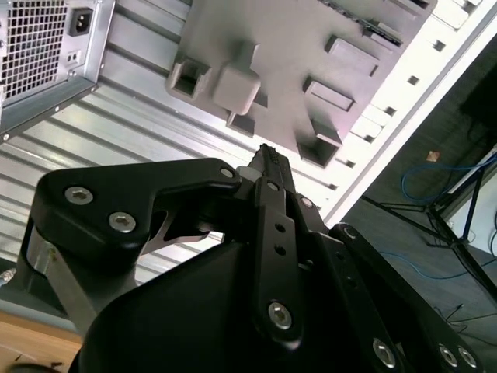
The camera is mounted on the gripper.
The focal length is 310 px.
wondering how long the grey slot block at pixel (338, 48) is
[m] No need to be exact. roughly 0.06 meters
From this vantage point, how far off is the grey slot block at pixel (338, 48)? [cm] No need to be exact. roughly 31 centimeters
